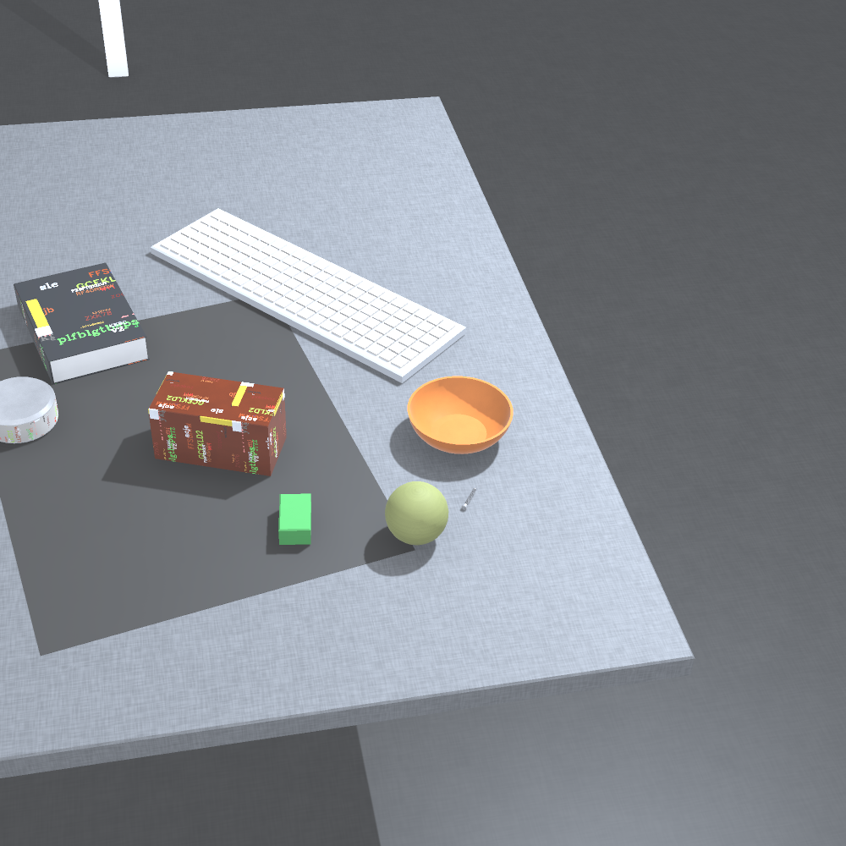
The camera's distance to the bowl located at (459, 414) comes out to 1.54 m.
In this photo, of the ball located at (416, 513) and the book located at (80, 322), the one closer to the camera is the ball.
The estimated distance from the ball located at (416, 513) to the bowl located at (459, 414) is 0.23 m.
The camera sees the box located at (218, 423) at a depth of 1.42 m.
The depth of the spot at pixel (33, 334) is 1.61 m.
The spot at pixel (231, 414) has a depth from the camera of 1.42 m.
The distance of the book located at (80, 322) from the box located at (218, 423) is about 0.29 m.
Ranking the spot at pixel (300, 530) and the spot at pixel (328, 789) by depth, the farther comes out as the spot at pixel (328, 789).
